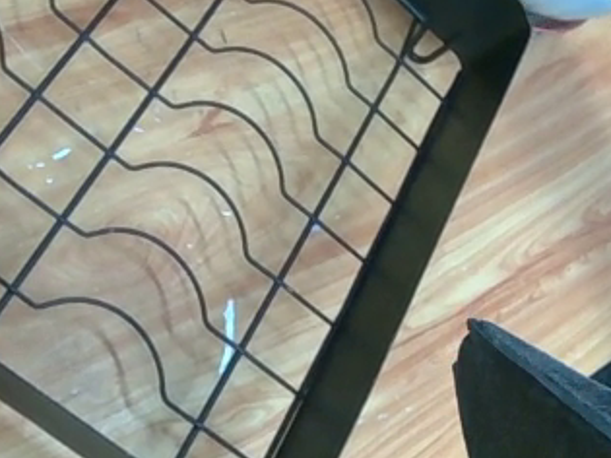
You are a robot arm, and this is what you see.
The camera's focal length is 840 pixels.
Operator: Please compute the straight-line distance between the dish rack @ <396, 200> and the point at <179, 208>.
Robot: 4.3 inches
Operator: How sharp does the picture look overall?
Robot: Slightly soft and grainy
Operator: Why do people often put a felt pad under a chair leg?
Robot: It helps keep the chair from scratching the floor when it moves.
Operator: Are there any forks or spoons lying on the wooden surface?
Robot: No, there are no forks or spoons to be seen on it.
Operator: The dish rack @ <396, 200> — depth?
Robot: 16.2 inches
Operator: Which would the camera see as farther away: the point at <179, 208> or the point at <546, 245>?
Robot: the point at <546, 245>
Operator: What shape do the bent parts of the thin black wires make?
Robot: Rounded, wavy arches
